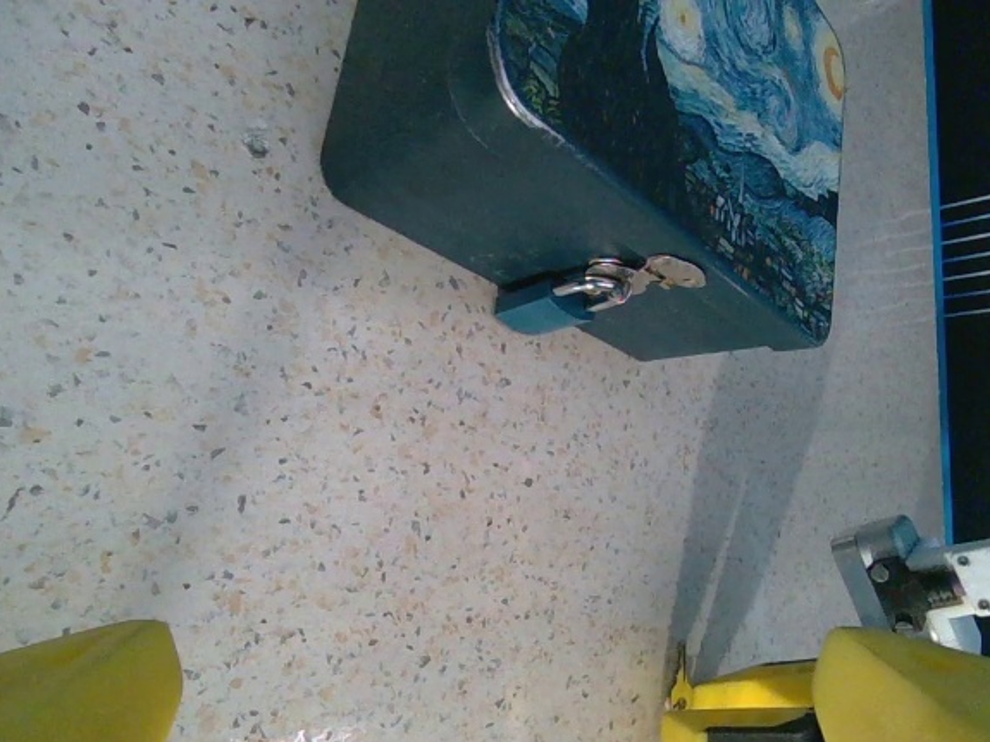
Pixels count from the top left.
**lateral/vertical alignment correction for the tiny padlock located at <575, 296>
Use mm. No need to be exact.**
25 mm to the right and 7 mm up

**Along the gripper's pointing direction, would the tiny padlock located at <575, 296> lie beyond a 100 mm advance? Answer yes or no.**
yes

**Give the lateral move that would center the gripper on the starry-night tin located at <656, 140>. Use mm. No need to be exact.**
40 mm to the right

**how much further forward from the jaw tips to the starry-night tin located at <656, 140>
Use mm. No need to be exact.**
116 mm

